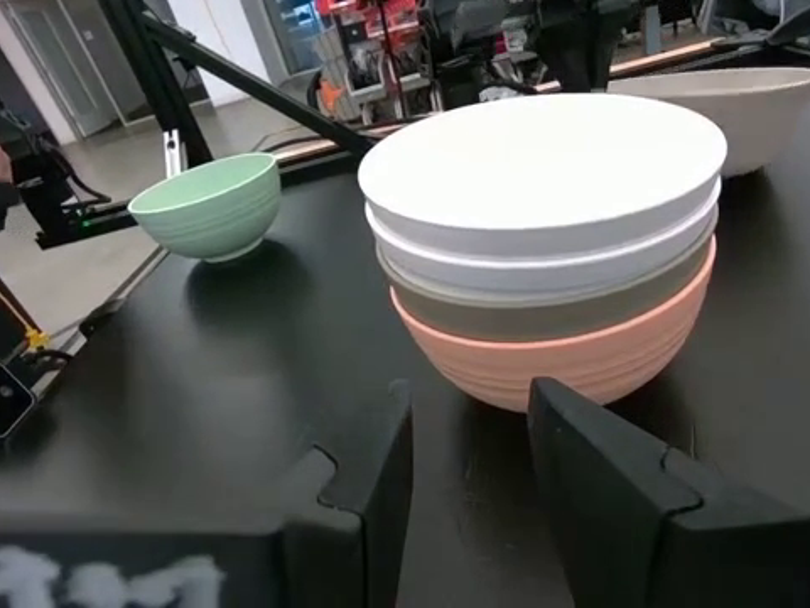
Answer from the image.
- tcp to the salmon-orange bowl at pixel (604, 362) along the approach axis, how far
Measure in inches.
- 3.4 inches
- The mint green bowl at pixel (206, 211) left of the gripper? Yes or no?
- yes
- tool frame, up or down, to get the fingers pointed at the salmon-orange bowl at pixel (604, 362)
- down
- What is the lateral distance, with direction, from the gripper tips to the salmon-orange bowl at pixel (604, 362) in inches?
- right by 2.3 inches
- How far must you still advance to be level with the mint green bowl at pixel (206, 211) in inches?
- 15.4 inches
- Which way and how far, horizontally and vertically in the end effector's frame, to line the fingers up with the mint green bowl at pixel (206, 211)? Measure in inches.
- left by 7.8 inches, down by 1.4 inches
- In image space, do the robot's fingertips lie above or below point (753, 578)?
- above
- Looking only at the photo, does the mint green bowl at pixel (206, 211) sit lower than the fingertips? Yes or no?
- no
